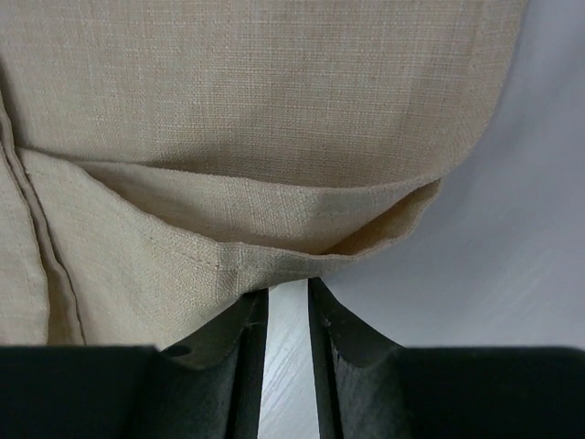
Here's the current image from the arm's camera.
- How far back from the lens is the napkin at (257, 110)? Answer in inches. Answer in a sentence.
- It's about 5.3 inches away.
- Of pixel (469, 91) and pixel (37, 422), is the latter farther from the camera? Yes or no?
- no
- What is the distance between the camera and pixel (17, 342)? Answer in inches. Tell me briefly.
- 7.8 inches from the camera.
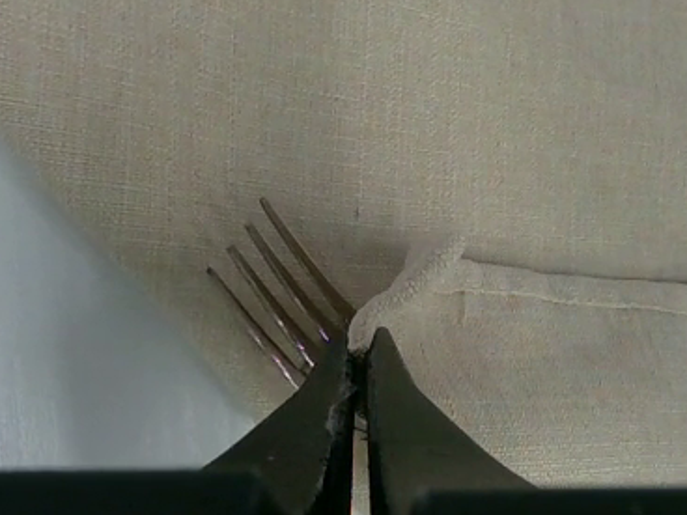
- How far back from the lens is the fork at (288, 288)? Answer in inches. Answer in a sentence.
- It's about 6.9 inches away.
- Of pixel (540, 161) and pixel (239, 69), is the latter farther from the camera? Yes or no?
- no
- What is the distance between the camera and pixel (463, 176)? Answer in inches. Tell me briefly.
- 7.8 inches from the camera.
